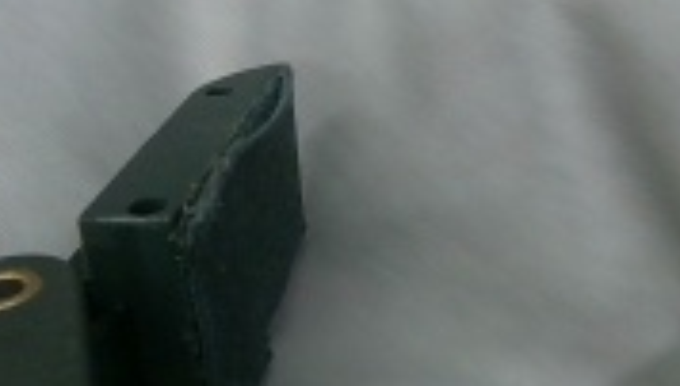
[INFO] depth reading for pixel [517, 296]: 11 centimeters.
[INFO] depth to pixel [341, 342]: 12 centimeters.
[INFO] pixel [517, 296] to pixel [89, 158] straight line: 7 centimeters.
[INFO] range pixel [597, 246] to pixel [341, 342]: 4 centimeters.
